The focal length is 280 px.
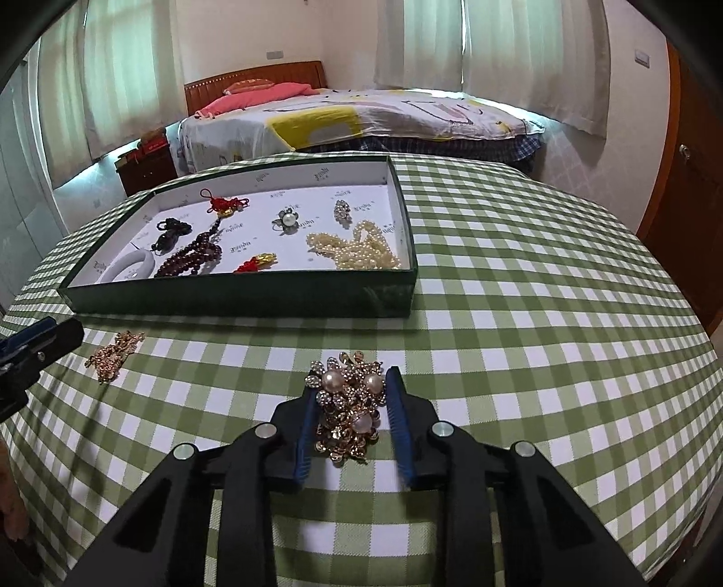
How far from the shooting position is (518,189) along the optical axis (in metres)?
0.311

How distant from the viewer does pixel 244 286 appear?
0.143m

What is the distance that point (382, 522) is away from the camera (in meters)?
0.085

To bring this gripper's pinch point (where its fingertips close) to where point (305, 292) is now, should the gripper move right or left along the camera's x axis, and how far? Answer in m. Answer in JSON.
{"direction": "left", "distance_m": 0.026}

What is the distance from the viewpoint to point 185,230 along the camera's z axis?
24.7cm

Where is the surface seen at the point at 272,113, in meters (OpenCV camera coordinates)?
(-0.200, -0.495, 0.544)

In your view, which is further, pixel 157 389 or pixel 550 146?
pixel 550 146

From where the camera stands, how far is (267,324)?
16.0cm

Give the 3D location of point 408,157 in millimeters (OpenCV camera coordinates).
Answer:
(105, -284, 453)

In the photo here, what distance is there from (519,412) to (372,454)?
75mm

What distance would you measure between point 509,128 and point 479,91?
534mm

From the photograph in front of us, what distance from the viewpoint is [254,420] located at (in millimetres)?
118

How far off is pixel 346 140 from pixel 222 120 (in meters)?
0.481

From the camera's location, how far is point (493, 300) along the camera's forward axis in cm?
16.5

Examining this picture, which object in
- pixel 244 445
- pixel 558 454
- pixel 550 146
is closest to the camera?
pixel 244 445

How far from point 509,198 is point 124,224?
48.8cm

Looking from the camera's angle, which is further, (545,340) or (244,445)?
(545,340)

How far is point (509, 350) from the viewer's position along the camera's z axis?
0.450 feet

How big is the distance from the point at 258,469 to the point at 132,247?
329mm

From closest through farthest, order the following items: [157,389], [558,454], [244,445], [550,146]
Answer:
[244,445], [558,454], [157,389], [550,146]

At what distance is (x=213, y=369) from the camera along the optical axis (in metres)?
0.139

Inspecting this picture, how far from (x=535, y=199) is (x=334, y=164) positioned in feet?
0.881

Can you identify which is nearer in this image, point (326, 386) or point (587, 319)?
point (326, 386)

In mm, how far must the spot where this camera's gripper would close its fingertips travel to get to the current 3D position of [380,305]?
47

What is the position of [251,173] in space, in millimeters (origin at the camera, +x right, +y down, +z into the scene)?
(-122, -166, 291)

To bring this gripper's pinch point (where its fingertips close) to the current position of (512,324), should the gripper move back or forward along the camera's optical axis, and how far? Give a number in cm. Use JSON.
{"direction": "forward", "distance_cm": 2.0}

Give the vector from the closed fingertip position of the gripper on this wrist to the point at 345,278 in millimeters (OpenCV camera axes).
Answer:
(-4, -52, 6)
